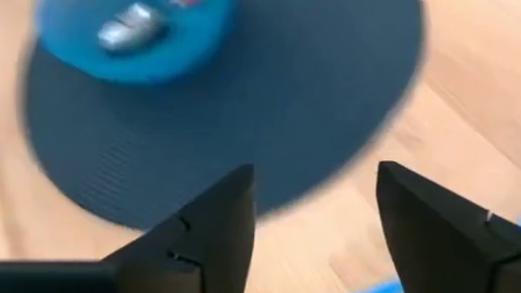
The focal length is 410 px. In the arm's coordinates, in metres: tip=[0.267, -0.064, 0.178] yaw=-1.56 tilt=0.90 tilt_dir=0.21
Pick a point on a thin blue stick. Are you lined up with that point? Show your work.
Thin blue stick: at (387, 292)
Spot straight below the gripper: (359, 270)
Offset right in the picture ≈ 0.016 m
Offset up in the picture ≈ -0.014 m
Picture right, in the arm's axes = (cos(yaw), sin(yaw)) = (cos(-1.56), sin(-1.56)) = (0.011, -1.000)
Picture up, in the arm's axes = (-sin(yaw), cos(yaw)) = (1.000, 0.011)
Move = offset right × picture right + offset up × picture up = 0.016 × (0.011, -1.000) + (-0.014) × (1.000, 0.011) = (-0.014, -0.016) m
Goal = tip + move = (0.267, -0.064) + (-0.014, -0.016) = (0.253, -0.080) m
Length of the move = √((-0.014)² + (-0.016)²) = 0.021 m
Lined up (within 0.02 m)? 0.021 ≥ 0.02, so no
